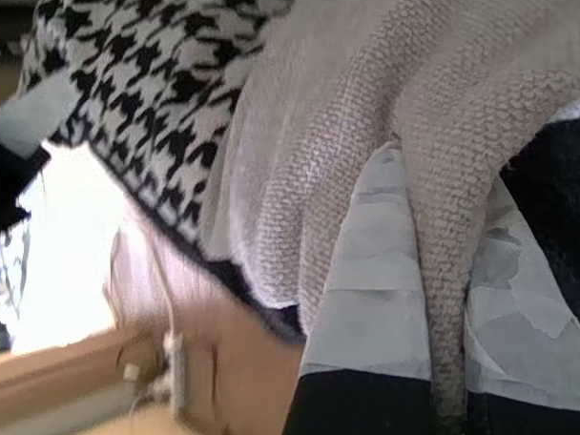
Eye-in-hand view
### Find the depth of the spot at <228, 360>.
1.42 metres

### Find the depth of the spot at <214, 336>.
1.46 metres

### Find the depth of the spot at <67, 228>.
2.40 metres

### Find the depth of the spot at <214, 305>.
1.42 metres

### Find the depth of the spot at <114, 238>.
1.93 metres

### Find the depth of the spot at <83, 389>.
1.63 metres

